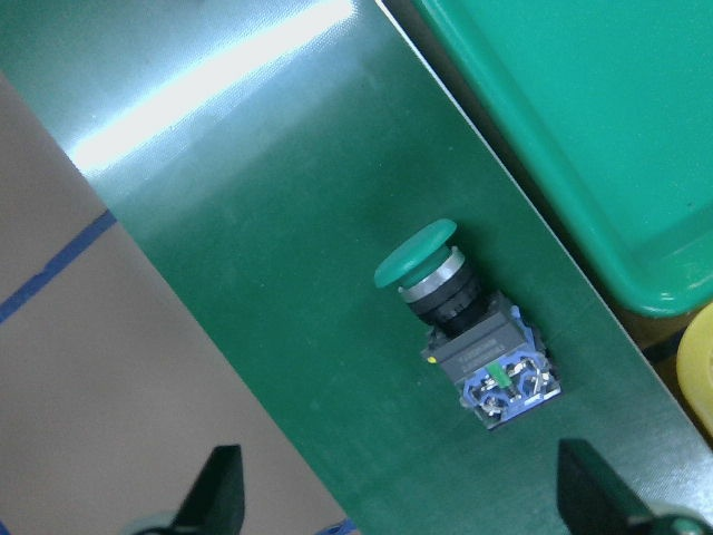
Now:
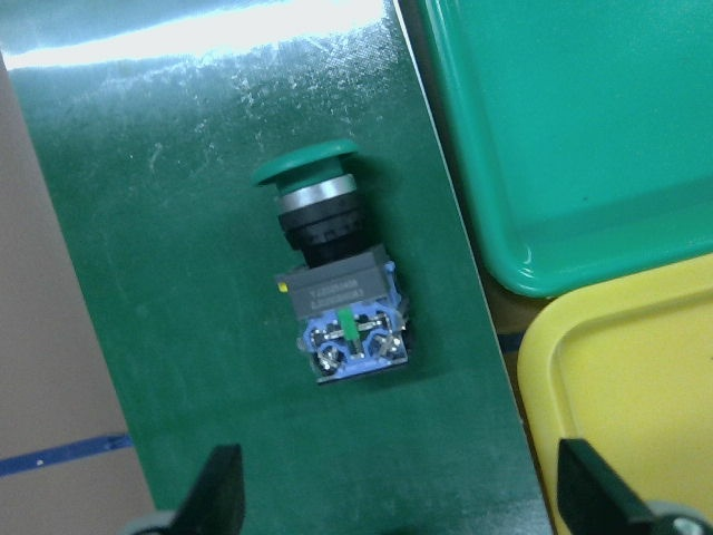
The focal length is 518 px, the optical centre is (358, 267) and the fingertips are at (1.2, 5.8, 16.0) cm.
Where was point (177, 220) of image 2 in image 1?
[317, 323]
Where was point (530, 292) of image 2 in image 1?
[672, 313]
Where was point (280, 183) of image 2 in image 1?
[402, 280]
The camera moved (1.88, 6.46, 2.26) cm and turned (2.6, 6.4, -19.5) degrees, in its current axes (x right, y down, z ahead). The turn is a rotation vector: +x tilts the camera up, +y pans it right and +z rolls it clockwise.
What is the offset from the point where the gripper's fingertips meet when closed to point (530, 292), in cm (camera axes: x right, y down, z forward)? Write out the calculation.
Match in image 1: (672, 313)
Lens distortion: small
With the camera's turn undone = (672, 313) rotated by (-2.6, -6.4, 19.5) degrees = (566, 421)
Disparity in y = 421 - 292 = 129 px
Pixels from centre = 421 - 267 = 154 px
Depth = (focal length * move down - pixels from centre * move ahead) / disparity = (518 * 6.46 - 154 * 2.26) / 129 = (3346.28 - 348.04) / 129 = 2998.24 / 129 = 23.2 cm
Right of the camera = (x - centre x) * depth / focal length = (530 - 358) * 23.2 / 518 = 7.7 cm
Down from the camera = (y - centre y) * depth / focal length = (292 - 267) * 23.2 / 518 = 1.1 cm
From the fingertips = (right, down, depth) - fingertips = (7.7, 1.1, 23.2) - (1.2, 5.8, 16.0) = (6.5, -4.7, 7.2) cm
Would closing now pinch that exact spot? no
